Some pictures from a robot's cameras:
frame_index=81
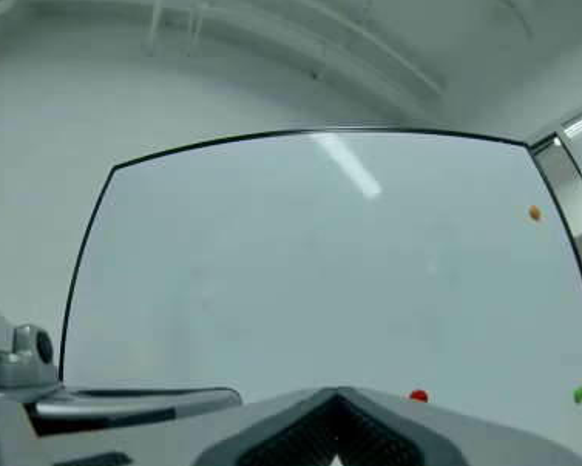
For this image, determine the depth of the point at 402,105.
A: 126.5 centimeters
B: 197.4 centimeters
B

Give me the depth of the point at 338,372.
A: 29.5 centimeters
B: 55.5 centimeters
A

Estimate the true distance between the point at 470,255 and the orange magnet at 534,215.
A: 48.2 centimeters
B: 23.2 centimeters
B

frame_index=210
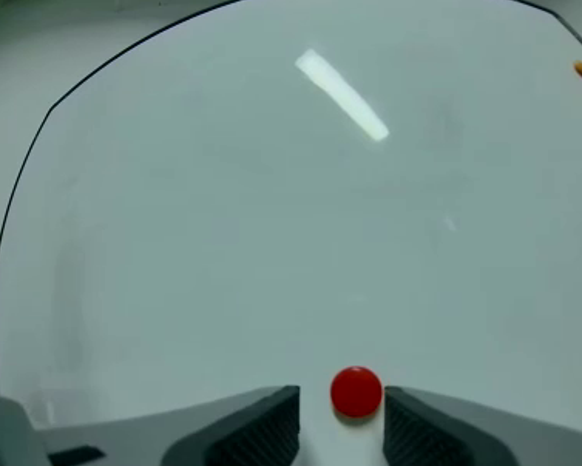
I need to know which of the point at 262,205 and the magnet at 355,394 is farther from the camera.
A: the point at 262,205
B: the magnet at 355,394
A

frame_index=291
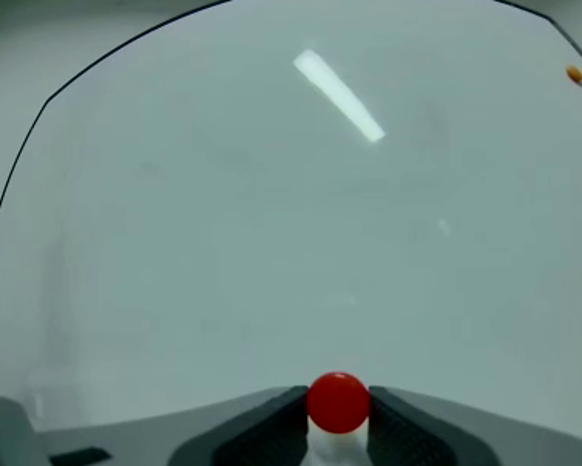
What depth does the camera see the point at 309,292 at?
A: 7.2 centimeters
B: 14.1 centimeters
B

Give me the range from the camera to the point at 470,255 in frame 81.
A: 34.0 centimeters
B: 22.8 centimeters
A

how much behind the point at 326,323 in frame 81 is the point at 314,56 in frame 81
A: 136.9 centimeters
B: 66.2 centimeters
A

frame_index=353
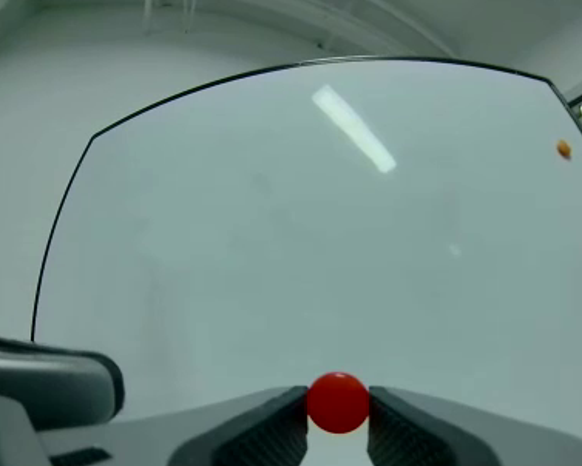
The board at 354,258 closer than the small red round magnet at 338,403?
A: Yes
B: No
B

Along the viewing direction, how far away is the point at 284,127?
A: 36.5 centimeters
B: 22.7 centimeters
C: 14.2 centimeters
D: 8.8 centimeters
A

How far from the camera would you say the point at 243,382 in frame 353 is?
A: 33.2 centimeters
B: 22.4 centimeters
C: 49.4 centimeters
B

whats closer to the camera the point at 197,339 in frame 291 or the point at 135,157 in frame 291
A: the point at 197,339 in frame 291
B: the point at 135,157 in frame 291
A

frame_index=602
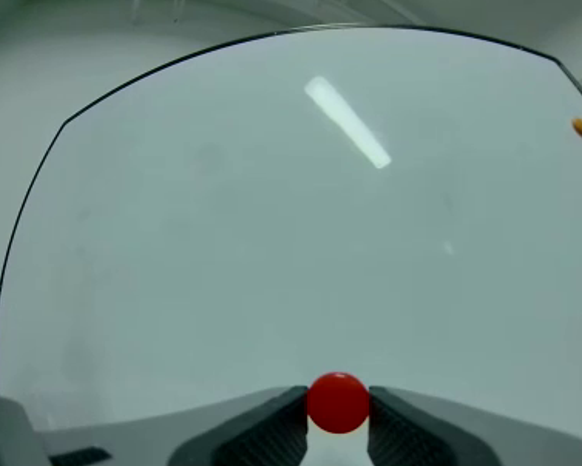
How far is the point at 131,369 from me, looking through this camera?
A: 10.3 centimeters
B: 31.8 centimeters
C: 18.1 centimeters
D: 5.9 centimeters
C

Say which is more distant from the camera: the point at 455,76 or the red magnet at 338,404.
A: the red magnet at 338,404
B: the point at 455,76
B

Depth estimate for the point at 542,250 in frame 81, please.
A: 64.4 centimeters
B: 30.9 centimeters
B

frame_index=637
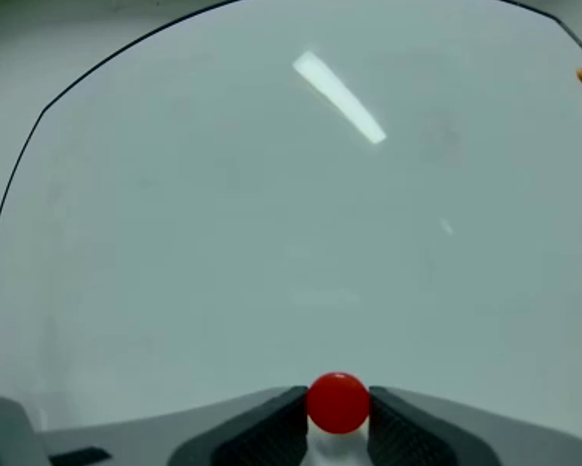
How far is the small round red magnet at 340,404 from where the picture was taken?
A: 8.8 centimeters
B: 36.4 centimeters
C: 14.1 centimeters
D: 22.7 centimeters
A

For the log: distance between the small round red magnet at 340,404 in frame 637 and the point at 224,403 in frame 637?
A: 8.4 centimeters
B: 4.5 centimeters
A

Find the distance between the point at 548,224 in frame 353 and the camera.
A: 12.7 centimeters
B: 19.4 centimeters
B

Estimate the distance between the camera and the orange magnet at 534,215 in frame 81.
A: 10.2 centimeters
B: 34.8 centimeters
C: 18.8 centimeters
B

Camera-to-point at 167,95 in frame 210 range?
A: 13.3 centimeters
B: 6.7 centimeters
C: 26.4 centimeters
C

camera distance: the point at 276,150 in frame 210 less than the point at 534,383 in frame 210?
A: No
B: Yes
A

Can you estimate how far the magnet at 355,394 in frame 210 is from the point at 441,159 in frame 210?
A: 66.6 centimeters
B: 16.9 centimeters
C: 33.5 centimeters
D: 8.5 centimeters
B

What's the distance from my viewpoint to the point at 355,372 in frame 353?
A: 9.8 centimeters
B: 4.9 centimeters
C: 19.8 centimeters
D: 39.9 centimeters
C

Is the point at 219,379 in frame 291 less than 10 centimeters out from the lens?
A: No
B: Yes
A

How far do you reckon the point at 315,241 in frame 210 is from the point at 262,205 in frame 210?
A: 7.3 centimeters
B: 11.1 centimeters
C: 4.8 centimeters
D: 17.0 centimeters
C

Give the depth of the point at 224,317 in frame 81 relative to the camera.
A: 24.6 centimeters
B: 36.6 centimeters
B

